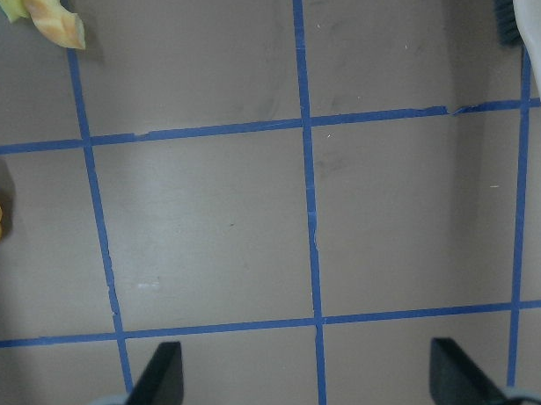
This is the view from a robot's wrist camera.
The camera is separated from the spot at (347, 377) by 52cm.
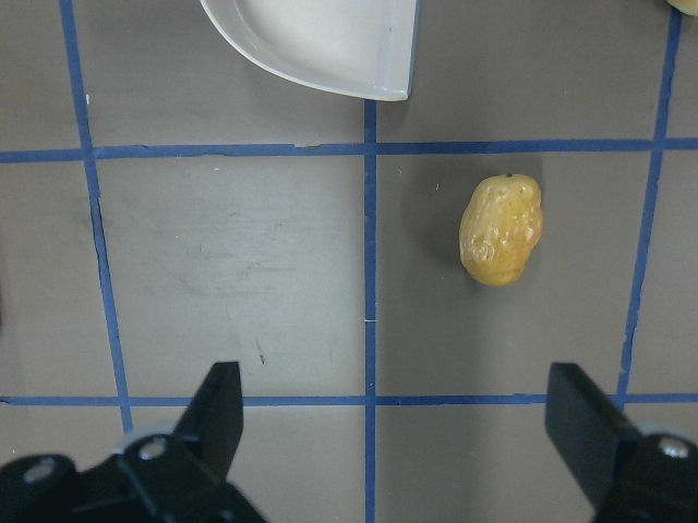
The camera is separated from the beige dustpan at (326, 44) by 40cm.
